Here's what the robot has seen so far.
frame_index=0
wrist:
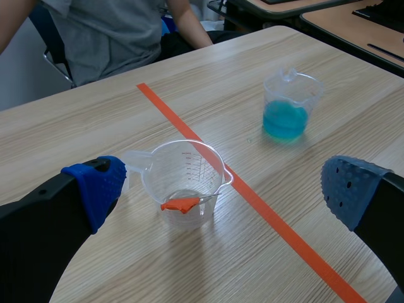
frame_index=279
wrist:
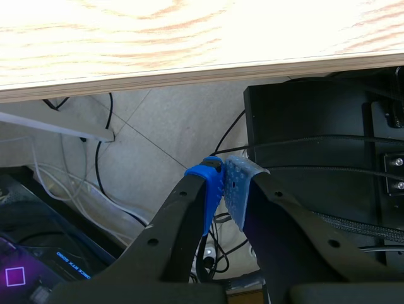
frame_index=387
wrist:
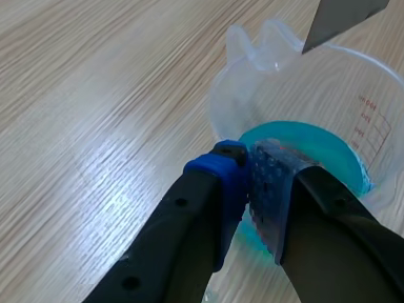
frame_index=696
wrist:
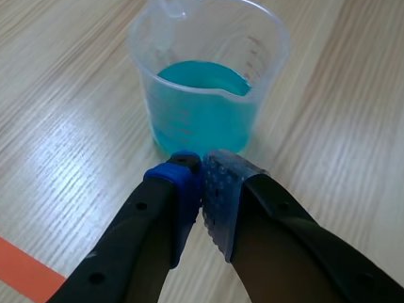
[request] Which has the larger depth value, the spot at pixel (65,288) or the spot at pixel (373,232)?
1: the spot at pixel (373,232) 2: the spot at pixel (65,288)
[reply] 1
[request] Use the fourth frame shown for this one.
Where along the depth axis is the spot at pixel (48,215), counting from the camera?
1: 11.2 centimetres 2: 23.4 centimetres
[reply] 2
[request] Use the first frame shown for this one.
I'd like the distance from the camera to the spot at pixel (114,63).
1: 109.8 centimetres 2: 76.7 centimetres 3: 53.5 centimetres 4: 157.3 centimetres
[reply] 2
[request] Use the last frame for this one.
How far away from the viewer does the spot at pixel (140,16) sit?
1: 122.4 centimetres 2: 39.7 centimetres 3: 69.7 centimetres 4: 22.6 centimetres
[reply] 4
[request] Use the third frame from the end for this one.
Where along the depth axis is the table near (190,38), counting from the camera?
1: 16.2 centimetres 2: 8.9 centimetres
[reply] 2
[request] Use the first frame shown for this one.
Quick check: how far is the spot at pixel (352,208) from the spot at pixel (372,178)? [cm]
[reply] 1.5 centimetres
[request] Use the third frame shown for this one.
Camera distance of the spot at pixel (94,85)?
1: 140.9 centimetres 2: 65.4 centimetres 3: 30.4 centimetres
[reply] 3
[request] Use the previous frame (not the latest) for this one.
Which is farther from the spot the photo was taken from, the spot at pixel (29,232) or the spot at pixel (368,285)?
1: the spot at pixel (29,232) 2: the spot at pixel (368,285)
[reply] 1
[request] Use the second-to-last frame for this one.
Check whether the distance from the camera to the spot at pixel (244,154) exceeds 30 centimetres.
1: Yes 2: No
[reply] 2
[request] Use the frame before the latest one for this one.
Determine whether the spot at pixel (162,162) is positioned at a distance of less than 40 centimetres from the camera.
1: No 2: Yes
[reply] 2
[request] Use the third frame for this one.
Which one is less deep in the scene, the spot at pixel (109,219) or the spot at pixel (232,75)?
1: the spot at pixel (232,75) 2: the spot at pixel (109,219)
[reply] 1
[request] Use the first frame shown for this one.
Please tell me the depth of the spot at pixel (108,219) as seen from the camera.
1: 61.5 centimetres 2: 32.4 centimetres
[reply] 2
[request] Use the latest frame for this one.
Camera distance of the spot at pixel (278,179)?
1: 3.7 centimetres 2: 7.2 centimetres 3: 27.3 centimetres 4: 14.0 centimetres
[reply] 3
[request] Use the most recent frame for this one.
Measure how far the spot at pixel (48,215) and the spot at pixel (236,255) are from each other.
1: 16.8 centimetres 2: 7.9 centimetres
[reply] 1
